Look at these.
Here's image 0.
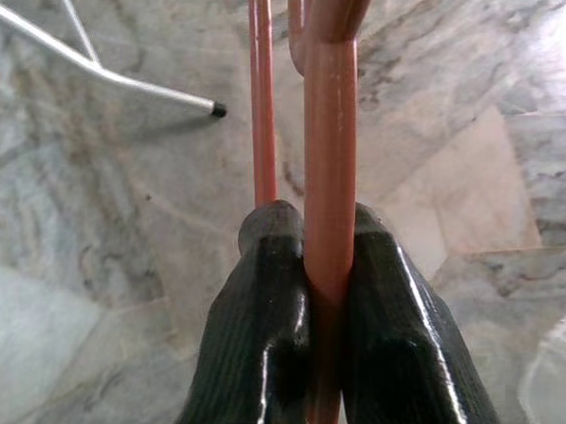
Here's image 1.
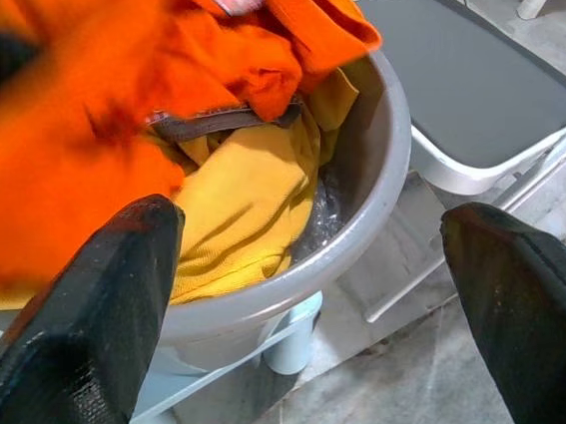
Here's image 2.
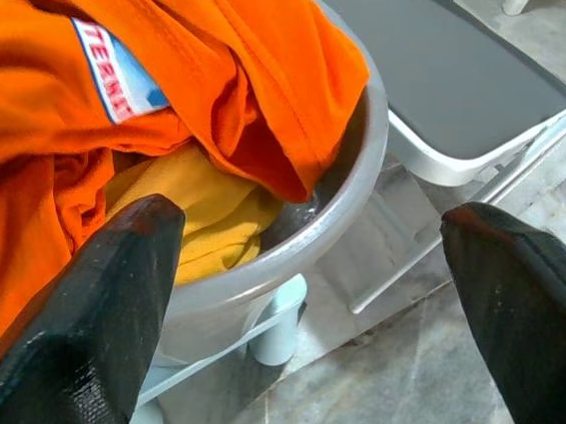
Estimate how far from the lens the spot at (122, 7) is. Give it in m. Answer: 0.149
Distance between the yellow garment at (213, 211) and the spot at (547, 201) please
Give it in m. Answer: 1.143
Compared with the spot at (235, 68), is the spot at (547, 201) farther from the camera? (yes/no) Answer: yes
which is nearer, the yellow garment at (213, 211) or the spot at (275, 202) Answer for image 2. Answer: yellow garment at (213, 211)
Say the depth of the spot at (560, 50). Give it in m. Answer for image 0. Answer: 1.014
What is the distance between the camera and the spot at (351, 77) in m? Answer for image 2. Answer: 0.228
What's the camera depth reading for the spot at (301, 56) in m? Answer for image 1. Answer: 0.258
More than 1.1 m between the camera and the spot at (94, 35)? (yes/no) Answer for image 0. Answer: no
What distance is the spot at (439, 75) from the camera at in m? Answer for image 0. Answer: 0.947
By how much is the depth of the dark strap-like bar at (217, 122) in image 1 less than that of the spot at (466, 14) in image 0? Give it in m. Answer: 0.774
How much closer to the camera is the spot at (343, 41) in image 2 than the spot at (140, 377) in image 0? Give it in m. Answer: 0.452
